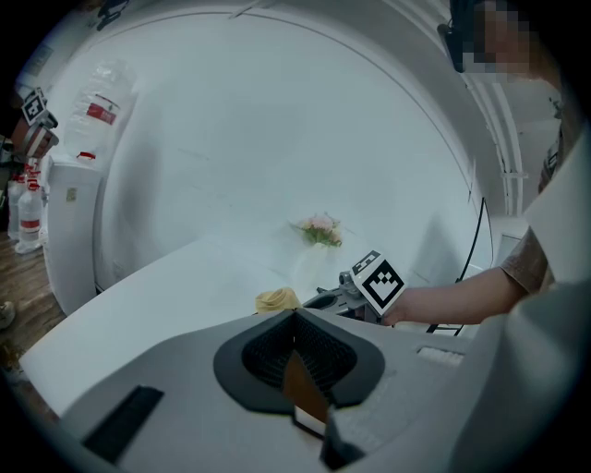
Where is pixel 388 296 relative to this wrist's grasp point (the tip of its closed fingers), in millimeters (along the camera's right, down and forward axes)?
(123, 32, 58)

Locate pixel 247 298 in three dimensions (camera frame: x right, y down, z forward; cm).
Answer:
(-13.0, 16.7, 34.1)

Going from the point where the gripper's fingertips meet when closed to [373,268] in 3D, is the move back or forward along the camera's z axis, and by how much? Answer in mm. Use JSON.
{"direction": "forward", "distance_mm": 66}

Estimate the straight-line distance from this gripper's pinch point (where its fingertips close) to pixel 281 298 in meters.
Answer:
0.107

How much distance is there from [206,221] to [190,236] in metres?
0.098

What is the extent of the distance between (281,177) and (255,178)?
10.3 cm

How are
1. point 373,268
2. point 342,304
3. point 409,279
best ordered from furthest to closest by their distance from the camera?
point 409,279 → point 342,304 → point 373,268

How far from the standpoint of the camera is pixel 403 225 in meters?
0.709

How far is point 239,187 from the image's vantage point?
509 millimetres

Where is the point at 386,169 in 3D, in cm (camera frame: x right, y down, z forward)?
(47.9, -35.2, 62.1)

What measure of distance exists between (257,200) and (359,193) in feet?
1.533

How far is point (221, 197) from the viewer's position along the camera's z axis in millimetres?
502

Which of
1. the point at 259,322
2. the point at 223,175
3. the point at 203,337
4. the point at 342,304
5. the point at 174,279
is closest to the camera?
the point at 203,337

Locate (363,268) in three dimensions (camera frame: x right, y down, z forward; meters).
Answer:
(0.102, 0.049, 0.197)

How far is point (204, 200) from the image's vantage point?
1.609 feet

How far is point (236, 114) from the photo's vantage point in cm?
44.6

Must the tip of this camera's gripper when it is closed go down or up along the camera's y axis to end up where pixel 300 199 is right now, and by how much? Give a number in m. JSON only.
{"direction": "up", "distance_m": 0.206}

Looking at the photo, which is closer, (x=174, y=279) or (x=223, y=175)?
(x=174, y=279)

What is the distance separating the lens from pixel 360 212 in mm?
632

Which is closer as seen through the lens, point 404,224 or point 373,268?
point 373,268

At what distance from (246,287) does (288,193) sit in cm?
38.4

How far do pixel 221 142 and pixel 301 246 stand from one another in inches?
21.62

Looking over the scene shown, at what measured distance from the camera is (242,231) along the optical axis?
543 mm

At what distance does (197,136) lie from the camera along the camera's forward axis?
0.431 meters

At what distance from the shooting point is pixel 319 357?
0.229 feet

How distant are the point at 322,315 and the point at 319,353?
28 mm

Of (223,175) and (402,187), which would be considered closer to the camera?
(223,175)
